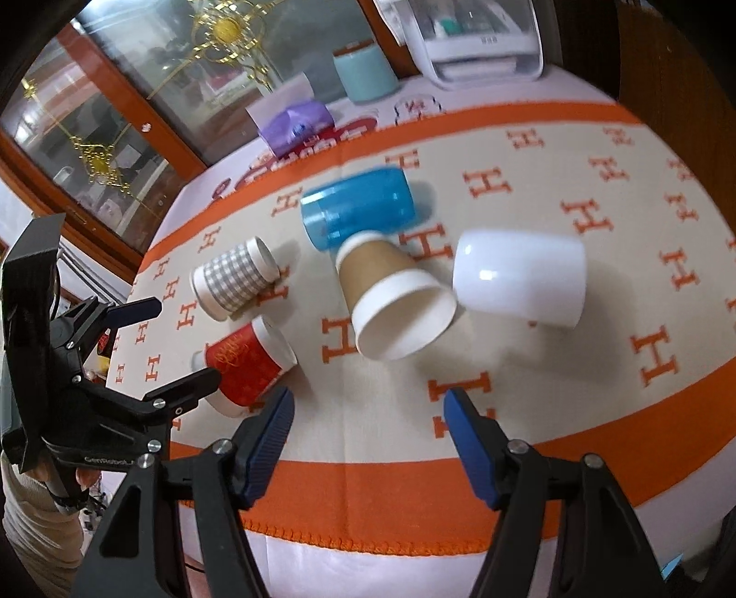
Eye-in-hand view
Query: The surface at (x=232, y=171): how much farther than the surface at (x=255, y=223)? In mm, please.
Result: around 162 mm
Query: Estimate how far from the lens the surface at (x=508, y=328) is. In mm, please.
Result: around 195 mm
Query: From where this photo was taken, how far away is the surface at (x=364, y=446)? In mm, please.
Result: around 197 mm
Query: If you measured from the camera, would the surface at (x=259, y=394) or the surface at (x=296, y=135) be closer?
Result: the surface at (x=259, y=394)
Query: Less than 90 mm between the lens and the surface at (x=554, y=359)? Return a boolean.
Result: false
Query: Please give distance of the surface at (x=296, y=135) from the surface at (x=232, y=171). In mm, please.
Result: around 214 mm
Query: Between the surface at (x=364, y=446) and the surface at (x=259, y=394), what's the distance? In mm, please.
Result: around 100 mm
